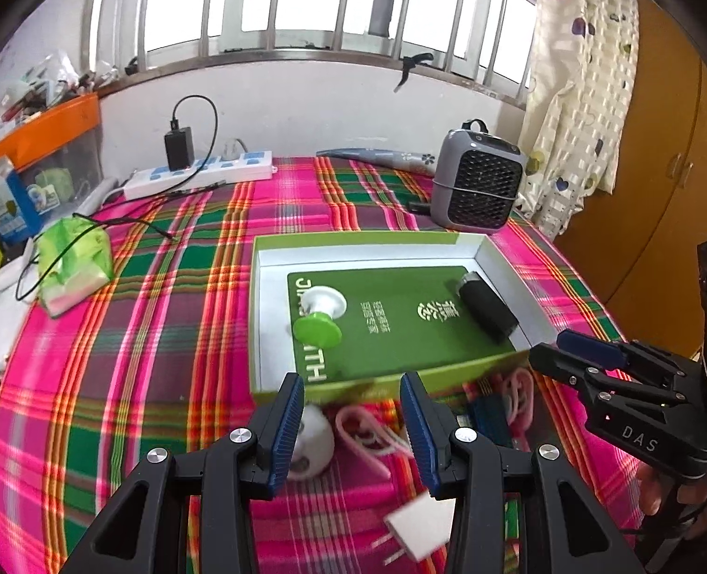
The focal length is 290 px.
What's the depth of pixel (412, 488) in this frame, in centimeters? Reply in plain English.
Pixel (412, 488) sits 13.8cm from the camera.
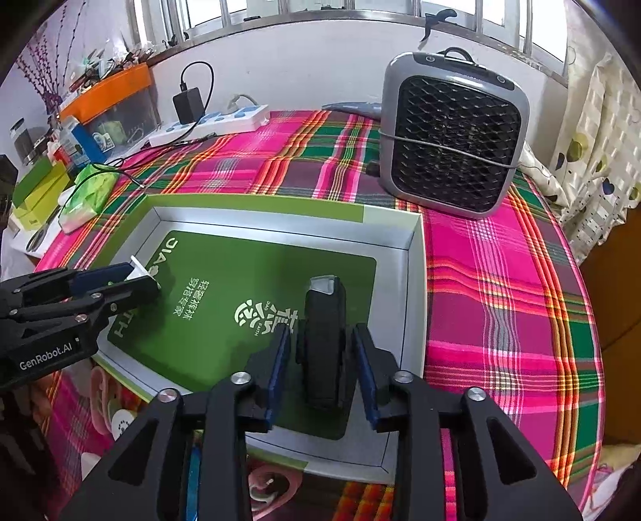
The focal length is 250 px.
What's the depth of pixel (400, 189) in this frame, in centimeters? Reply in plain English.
Pixel (400, 189) sits 18.7cm from the camera.
